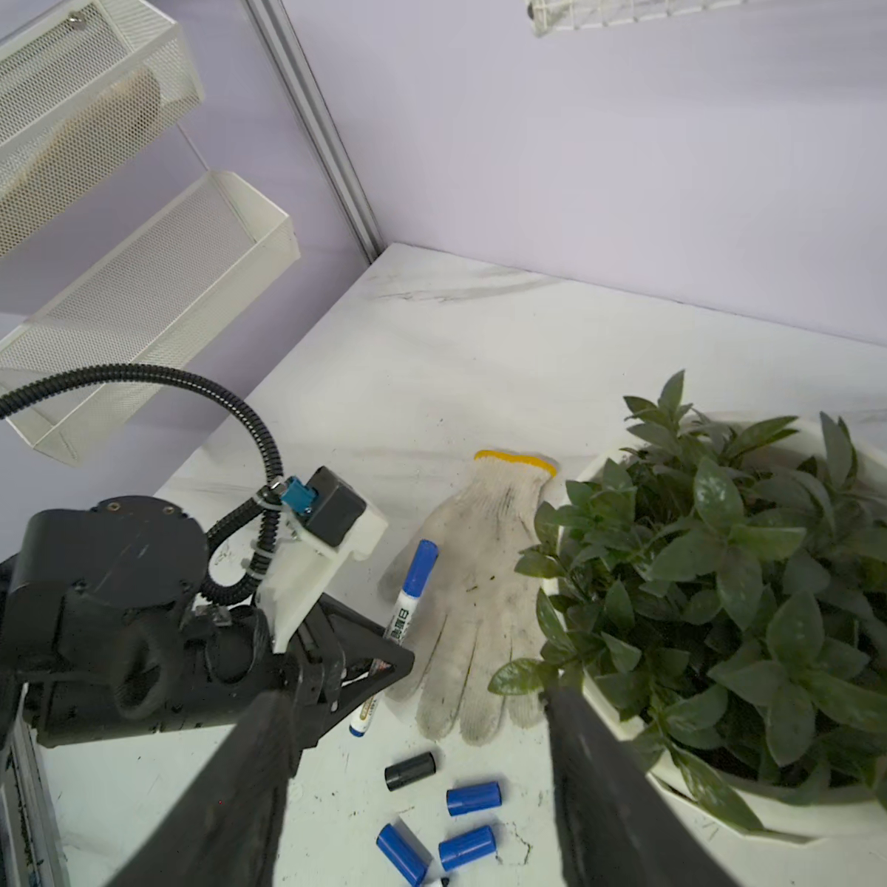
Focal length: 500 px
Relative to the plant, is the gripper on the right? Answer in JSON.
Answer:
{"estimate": false}
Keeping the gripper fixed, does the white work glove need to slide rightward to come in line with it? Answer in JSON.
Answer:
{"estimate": false}
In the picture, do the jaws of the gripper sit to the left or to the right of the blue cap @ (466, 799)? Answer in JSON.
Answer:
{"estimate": "left"}
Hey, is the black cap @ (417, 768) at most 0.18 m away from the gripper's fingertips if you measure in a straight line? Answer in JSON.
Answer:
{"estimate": false}
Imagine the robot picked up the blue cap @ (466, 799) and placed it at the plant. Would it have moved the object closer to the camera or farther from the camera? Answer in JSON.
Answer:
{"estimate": "closer"}
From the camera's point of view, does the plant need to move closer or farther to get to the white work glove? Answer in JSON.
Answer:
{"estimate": "farther"}
